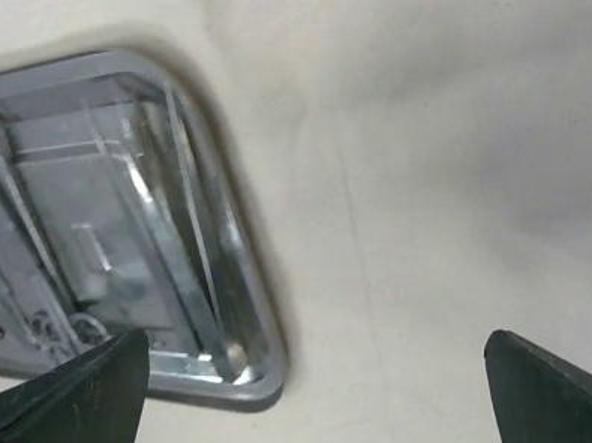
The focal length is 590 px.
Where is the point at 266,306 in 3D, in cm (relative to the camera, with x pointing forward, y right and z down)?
(23.5, -1.2, 3.4)

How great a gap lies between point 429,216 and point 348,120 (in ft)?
0.132

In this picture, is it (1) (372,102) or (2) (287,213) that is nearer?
(1) (372,102)

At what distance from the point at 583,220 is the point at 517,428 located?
0.249 ft

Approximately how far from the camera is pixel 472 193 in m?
0.181

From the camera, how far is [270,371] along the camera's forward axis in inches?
9.90

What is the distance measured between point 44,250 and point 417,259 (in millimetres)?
182

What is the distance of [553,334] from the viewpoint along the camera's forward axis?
0.619 feet

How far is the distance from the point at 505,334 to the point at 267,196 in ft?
0.353

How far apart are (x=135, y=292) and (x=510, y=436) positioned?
0.190 meters

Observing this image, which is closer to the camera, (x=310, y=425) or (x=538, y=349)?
(x=538, y=349)

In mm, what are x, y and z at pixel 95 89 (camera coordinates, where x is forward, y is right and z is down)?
(226, -74, -49)

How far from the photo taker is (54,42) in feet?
0.749

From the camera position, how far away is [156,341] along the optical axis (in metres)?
0.281

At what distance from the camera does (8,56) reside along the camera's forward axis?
242 millimetres

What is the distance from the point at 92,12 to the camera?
0.215 m

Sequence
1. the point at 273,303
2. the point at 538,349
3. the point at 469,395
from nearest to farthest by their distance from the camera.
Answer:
the point at 538,349
the point at 469,395
the point at 273,303

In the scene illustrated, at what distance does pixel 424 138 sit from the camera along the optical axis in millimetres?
180

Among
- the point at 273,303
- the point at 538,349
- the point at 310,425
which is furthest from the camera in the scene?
the point at 310,425

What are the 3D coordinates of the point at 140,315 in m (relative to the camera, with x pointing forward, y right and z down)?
(0.276, -0.073, 0.044)

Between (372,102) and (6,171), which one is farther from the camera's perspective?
(6,171)

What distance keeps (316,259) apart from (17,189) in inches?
5.76

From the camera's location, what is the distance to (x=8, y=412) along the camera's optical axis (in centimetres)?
9.0
